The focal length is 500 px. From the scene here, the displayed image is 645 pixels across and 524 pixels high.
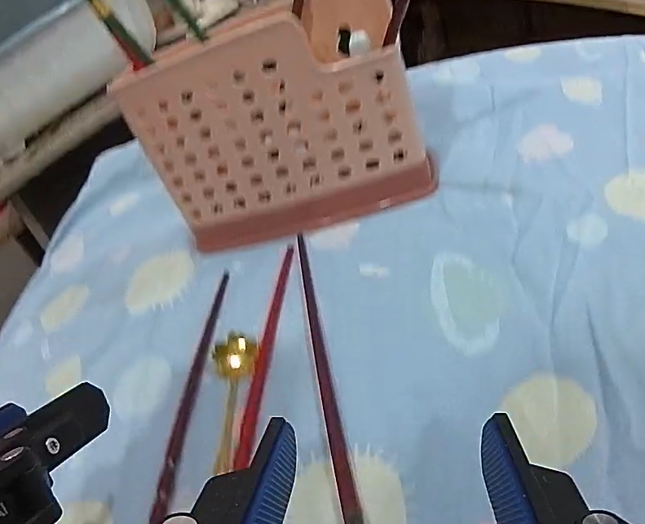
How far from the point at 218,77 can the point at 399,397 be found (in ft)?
0.686

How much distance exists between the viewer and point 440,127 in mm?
394

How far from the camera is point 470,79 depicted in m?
0.424

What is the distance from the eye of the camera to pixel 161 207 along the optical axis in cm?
46.8

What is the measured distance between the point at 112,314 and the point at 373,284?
0.680 feet

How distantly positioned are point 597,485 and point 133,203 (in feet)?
1.555

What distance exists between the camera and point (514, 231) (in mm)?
280

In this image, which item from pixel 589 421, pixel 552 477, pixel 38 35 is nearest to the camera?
pixel 552 477

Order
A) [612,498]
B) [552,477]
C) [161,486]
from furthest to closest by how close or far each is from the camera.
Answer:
[161,486]
[612,498]
[552,477]

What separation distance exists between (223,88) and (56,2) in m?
0.819

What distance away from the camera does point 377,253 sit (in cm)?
30.7

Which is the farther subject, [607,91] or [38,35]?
[38,35]

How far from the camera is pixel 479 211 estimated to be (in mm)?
304

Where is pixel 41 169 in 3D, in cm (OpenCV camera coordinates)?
(-44.3, -15.1, 69.8)

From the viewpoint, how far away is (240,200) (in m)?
0.353

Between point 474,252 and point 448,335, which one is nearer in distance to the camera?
point 448,335

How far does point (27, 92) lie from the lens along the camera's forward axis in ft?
2.265

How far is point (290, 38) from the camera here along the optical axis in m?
0.270

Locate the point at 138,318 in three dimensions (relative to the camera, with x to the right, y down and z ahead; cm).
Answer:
(-13.4, 3.8, 34.9)

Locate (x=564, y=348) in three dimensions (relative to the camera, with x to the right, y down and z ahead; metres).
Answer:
(0.110, 0.039, 0.211)

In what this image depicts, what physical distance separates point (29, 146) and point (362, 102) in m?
0.692

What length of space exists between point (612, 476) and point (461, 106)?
323mm

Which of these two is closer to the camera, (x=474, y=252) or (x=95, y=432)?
(x=95, y=432)
